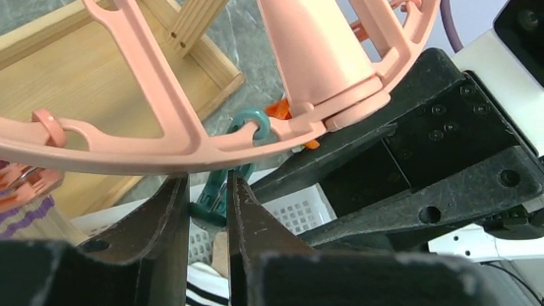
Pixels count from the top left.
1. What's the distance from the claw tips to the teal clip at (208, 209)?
13 millimeters, roughly.
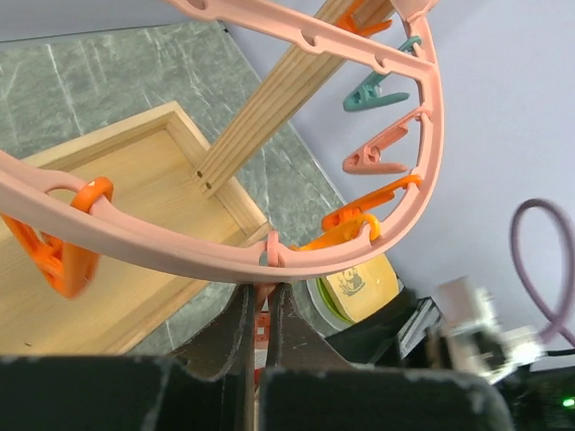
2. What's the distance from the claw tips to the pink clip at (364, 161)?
128 millimeters, roughly.
